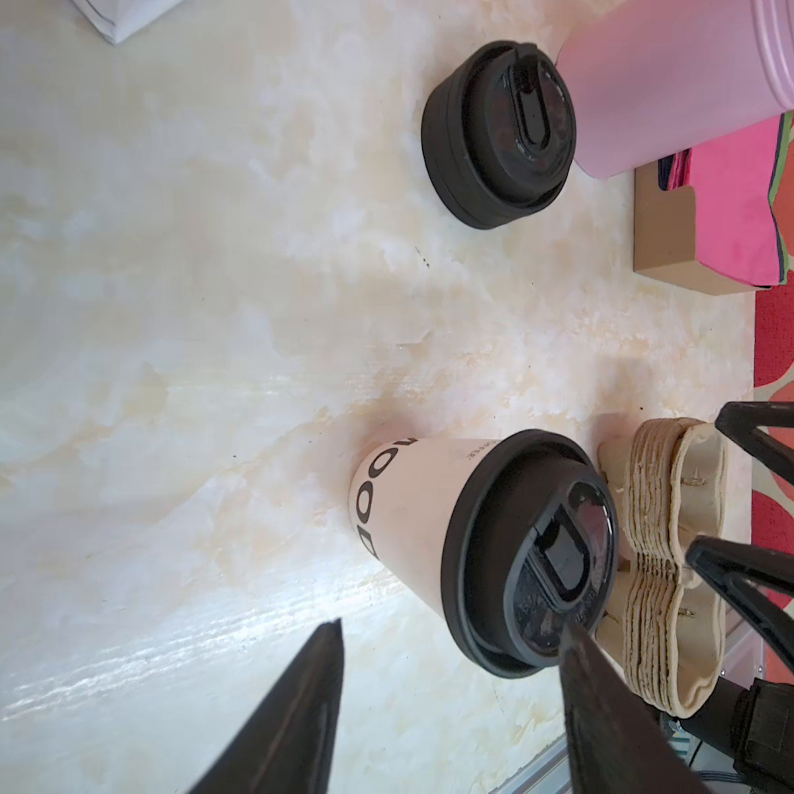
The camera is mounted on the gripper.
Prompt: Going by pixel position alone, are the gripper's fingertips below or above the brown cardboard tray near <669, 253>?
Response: below

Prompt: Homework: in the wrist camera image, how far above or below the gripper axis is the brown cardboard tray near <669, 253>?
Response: 0.010 metres up

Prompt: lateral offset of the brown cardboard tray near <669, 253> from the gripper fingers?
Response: 0.196 metres right

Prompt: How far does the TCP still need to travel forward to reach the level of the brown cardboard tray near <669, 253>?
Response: approximately 0.344 metres

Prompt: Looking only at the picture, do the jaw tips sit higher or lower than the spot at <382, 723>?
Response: higher

